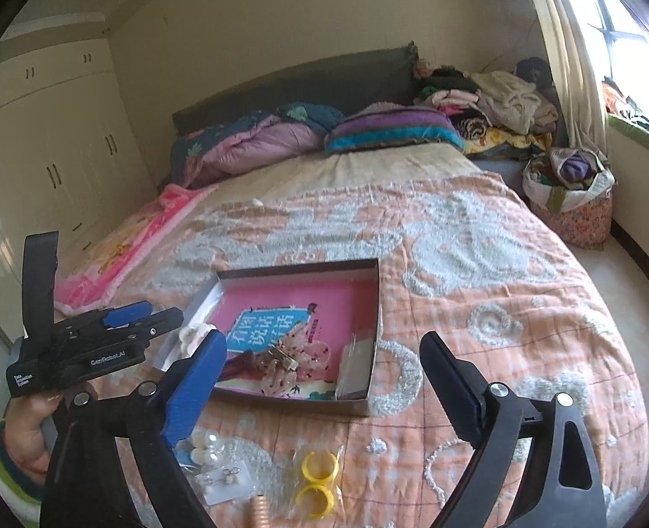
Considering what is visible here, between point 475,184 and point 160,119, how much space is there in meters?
2.832

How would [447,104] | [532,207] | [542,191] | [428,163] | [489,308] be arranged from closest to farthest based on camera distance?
[489,308] < [428,163] < [542,191] < [532,207] < [447,104]

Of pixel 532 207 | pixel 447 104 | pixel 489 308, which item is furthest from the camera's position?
pixel 447 104

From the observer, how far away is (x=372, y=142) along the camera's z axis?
3.485 ft

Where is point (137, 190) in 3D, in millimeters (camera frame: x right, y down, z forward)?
(-2037, -802, 2266)

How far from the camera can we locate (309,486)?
6.96 inches

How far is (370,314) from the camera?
345 millimetres

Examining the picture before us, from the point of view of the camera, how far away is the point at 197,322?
40.2 cm

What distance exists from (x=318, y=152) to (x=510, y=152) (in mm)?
1136

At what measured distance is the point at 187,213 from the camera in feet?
3.301

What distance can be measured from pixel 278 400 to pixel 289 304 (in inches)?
7.03

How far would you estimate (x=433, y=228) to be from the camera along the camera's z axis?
1.585 feet

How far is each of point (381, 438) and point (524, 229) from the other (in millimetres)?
451

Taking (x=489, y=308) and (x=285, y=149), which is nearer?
(x=489, y=308)

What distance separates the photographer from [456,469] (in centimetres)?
16.3

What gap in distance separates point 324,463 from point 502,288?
1.035 ft

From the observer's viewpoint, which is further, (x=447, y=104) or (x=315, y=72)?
(x=315, y=72)

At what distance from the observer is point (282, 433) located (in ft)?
0.778

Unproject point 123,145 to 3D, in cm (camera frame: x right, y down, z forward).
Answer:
(-215.5, -126.6, 200.7)

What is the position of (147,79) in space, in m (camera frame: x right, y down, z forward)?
(-1.831, -1.901, 1.753)

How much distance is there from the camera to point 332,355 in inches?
11.95

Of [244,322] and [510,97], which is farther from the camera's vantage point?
[510,97]

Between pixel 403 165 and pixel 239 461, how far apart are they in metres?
0.910
